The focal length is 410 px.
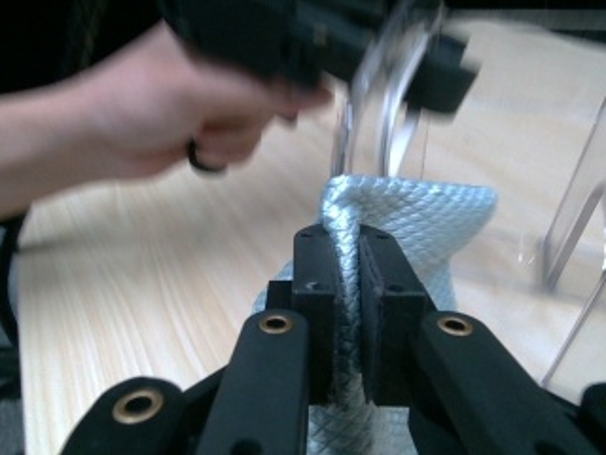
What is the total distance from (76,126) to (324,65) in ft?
0.394

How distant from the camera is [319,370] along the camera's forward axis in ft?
0.246

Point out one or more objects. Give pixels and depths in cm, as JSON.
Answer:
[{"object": "cloth", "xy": [413, 213], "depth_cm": 11.5}]

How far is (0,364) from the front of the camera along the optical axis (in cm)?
89.8

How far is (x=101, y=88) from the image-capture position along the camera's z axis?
183 mm

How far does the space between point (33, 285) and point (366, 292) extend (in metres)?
0.250

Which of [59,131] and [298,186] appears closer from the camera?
[59,131]

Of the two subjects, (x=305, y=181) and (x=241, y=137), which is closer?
(x=241, y=137)

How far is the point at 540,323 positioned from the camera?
0.208 meters

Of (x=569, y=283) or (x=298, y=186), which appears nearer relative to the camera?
(x=569, y=283)

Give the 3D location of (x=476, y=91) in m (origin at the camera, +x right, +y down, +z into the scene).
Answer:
(0.168, -0.131, 0.399)

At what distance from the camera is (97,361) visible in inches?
8.31

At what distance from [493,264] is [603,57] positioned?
1.133ft

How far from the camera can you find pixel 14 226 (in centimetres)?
26.8

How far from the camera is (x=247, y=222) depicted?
0.929 ft

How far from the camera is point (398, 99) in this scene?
0.527 feet

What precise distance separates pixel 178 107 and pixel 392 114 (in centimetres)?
9.1

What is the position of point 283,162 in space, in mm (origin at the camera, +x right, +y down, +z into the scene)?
(-16, -53, 335)
